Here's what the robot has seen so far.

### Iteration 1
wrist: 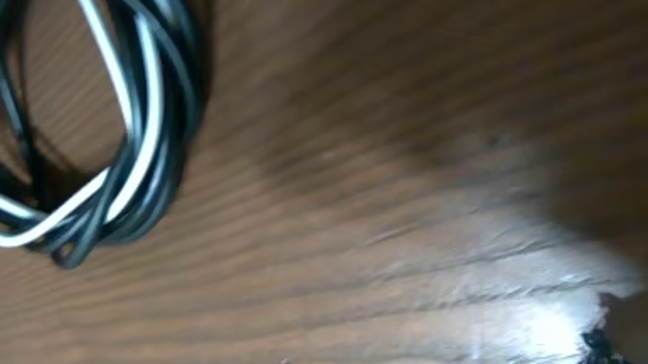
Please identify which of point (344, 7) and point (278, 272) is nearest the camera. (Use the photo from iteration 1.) Point (344, 7)

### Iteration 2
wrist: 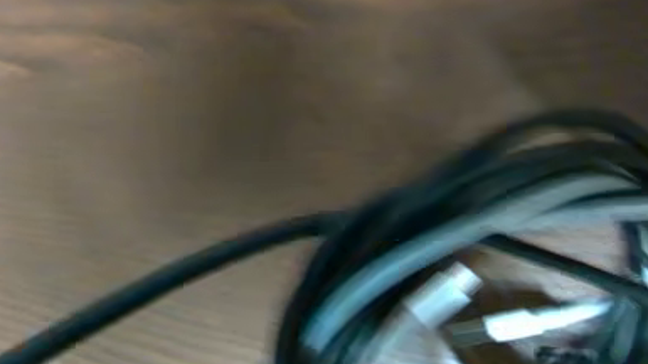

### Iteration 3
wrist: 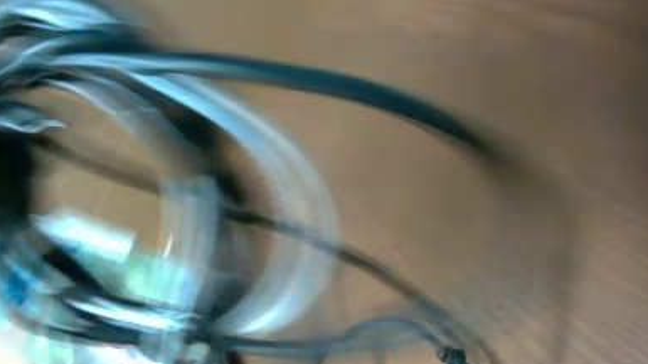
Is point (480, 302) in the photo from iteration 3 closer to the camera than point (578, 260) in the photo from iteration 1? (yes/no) No

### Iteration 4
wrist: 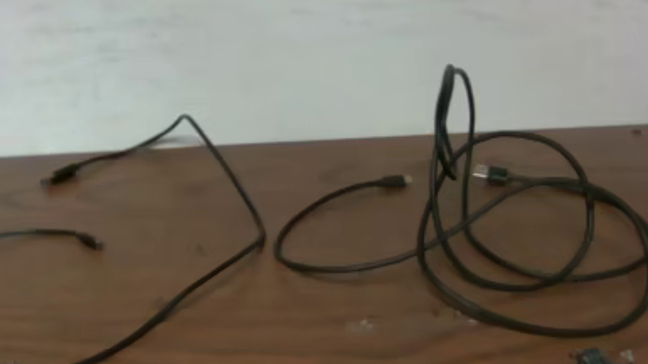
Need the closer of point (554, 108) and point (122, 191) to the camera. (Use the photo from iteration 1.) Point (554, 108)
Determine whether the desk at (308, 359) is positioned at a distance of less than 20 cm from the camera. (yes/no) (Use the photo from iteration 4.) No
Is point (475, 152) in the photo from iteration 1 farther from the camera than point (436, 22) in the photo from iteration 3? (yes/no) No
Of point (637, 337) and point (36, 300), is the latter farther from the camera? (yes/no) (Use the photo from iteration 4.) Yes
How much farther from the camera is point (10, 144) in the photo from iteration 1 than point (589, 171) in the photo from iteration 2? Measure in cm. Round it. 5 cm
